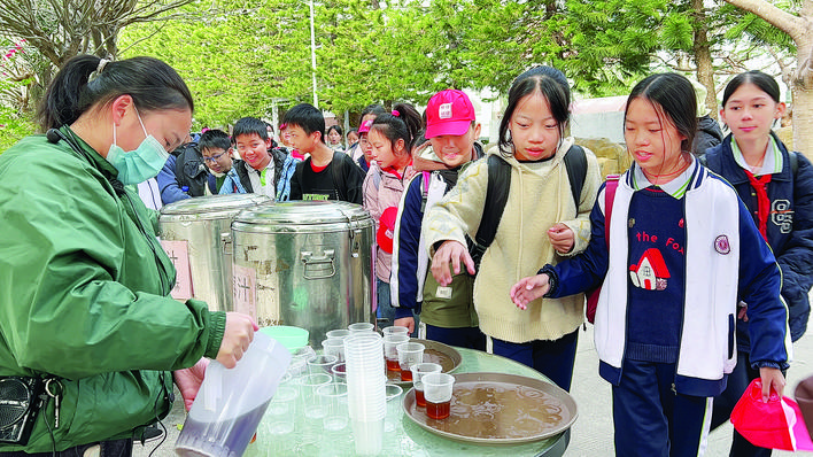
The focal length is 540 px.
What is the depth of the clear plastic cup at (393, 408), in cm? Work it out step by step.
Edge pixels: (394, 384), (392, 431)
Real size: about 15.0 cm
Apparent size = sqrt((394 - 392)^2 + (431 - 384)^2) = 47 px
Depth = focal length * real size / apparent size = 540 * 15.0 / 47 = 172.3 cm
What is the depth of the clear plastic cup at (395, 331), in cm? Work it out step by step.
Edge pixels: (381, 332), (407, 330)
Real size: about 9.6 cm
Apparent size = sqrt((407 - 381)^2 + (332 - 330)^2) = 26 px
Depth = focal length * real size / apparent size = 540 * 9.6 / 26 = 199.4 cm
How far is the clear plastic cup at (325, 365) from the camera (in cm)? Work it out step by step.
Edge pixels: (307, 361), (339, 362)
Real size: about 10.5 cm
Apparent size = sqrt((339 - 307)^2 + (362 - 361)^2) = 32 px
Depth = focal length * real size / apparent size = 540 * 10.5 / 32 = 177.2 cm
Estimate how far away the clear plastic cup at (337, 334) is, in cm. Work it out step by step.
Edge pixels: (325, 334), (349, 333)
Real size: about 8.9 cm
Apparent size = sqrt((349 - 325)^2 + (334 - 333)^2) = 24 px
Depth = focal length * real size / apparent size = 540 * 8.9 / 24 = 200.2 cm
